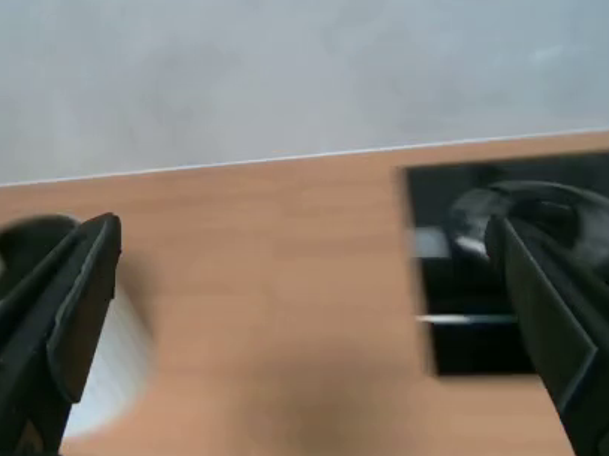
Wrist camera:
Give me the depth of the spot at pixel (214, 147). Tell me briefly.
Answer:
Around 924 mm.
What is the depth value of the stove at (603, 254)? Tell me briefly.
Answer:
That's 647 mm.
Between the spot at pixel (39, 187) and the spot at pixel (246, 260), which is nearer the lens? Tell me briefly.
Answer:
I'd say the spot at pixel (246, 260).
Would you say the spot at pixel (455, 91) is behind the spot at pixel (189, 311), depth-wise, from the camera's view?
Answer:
Yes.
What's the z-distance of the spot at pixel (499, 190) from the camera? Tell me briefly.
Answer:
764 mm from the camera.
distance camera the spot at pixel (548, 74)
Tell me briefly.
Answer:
The camera is 822 mm from the spot at pixel (548, 74).
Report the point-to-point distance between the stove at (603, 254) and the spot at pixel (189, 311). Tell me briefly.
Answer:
About 540 mm, straight-line.
